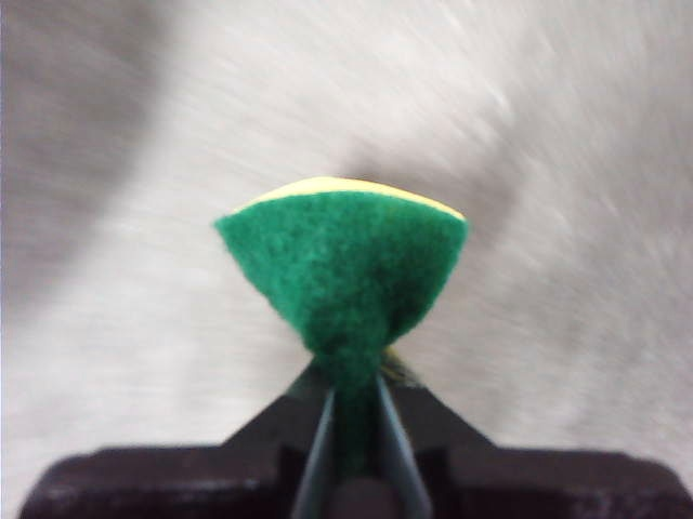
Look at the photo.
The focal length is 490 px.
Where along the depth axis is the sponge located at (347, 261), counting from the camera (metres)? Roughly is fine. I'd estimate 0.11 m.
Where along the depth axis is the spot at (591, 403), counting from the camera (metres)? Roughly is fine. I'd estimate 0.16 m.
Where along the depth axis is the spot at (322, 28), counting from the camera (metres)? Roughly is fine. I'd estimate 0.17 m.
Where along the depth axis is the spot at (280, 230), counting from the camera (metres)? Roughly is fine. I'd estimate 0.11 m.
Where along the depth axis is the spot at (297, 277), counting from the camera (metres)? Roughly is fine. I'd estimate 0.11 m.
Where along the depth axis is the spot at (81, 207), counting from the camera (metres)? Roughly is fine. I'd estimate 0.18 m.
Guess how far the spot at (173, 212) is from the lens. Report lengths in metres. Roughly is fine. Roughly 0.18 m.
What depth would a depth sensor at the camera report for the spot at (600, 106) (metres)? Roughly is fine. It's about 0.16 m away.
